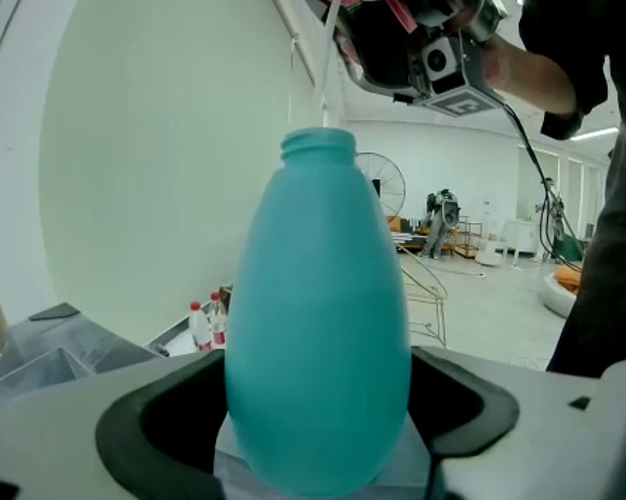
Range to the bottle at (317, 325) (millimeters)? Close to 68 millimeters.
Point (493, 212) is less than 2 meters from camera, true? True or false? false
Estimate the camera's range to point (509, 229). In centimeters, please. 329.1 centimeters, roughly.
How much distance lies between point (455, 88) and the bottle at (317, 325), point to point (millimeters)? About 196 millimeters apart.
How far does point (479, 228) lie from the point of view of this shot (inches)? The camera is 140.4 inches from point (479, 228).
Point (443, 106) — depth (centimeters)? I'd estimate 15.7 centimeters.
